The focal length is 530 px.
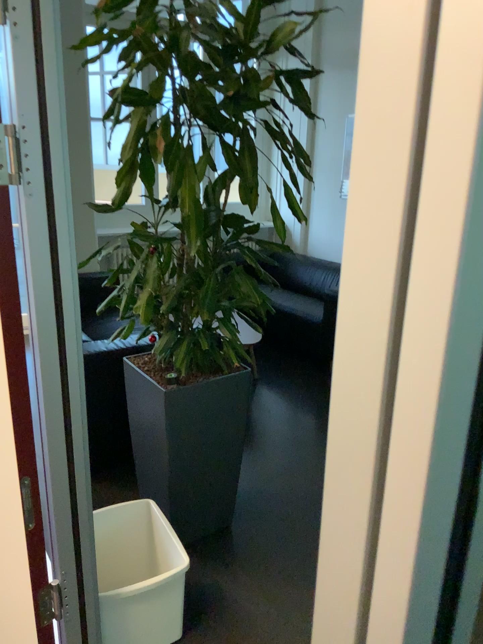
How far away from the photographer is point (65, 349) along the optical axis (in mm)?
1253

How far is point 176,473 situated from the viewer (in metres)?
2.09

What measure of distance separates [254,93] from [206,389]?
3.53 feet

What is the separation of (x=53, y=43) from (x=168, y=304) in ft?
3.66

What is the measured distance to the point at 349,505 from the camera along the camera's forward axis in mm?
405

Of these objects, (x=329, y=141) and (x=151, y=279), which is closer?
(x=151, y=279)

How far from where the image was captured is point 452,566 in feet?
1.28

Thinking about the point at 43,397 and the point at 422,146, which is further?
the point at 43,397

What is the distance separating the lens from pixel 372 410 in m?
0.37

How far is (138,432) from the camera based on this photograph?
7.39 feet

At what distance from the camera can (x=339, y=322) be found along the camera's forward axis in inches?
15.1

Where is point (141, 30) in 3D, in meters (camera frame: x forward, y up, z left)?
(1.75, 0.94, 0.33)

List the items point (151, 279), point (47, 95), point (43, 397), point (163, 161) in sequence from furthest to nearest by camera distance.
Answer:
point (151, 279) > point (163, 161) > point (43, 397) > point (47, 95)

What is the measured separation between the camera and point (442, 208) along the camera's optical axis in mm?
301

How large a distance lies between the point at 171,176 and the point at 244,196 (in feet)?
0.89

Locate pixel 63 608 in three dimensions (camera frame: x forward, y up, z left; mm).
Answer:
(1447, -797, 482)

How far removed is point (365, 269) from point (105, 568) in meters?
1.87

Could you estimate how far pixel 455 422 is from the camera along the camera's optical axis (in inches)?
13.3

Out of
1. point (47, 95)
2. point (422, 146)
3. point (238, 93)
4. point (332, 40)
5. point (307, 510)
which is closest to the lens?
point (422, 146)

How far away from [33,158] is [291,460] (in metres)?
2.14

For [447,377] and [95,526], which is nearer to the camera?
[447,377]

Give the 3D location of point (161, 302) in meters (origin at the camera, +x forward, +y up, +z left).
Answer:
(2.05, 0.05, 0.30)

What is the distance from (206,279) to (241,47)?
31.1 inches
